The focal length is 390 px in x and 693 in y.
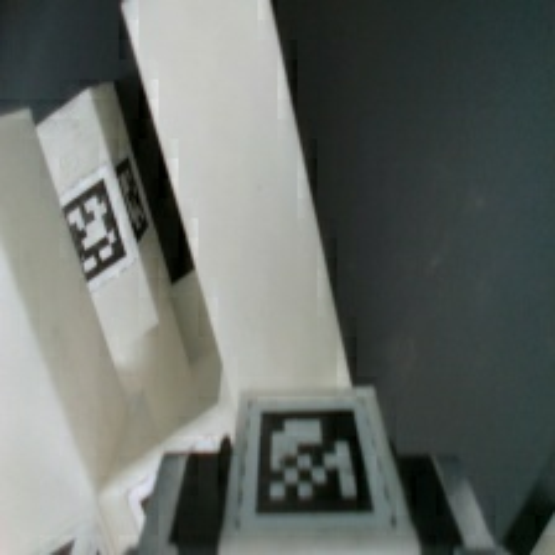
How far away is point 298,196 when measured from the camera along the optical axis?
0.094m

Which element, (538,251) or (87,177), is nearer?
(87,177)

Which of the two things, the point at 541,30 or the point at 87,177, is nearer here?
the point at 87,177

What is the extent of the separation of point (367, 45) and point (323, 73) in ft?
0.074

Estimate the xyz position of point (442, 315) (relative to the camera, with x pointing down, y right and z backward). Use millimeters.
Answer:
(13, 88, -215)

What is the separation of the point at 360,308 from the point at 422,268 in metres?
0.035

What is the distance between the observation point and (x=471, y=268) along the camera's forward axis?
21.1 centimetres

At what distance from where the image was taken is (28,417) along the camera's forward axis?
0.325ft

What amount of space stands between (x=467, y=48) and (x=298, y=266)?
0.467 ft

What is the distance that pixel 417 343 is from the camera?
21.6 cm

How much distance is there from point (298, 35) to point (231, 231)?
0.359 ft

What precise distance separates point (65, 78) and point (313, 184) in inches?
4.70

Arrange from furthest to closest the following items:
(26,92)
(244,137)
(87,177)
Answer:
(26,92) > (87,177) > (244,137)

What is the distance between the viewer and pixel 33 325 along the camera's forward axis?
9.7 centimetres

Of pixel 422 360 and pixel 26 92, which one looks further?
pixel 422 360

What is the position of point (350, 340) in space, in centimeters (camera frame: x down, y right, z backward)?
(2.1, 3.8, -21.3)

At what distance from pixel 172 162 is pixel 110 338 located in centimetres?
9.8

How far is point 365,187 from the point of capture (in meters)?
0.200

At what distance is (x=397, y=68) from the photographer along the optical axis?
19.1 cm

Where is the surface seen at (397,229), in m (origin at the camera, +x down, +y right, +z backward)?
(-0.013, 0.061, -0.205)

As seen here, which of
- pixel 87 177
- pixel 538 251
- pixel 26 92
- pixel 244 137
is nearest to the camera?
pixel 244 137

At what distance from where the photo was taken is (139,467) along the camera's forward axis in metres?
0.105

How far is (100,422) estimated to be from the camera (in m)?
0.114
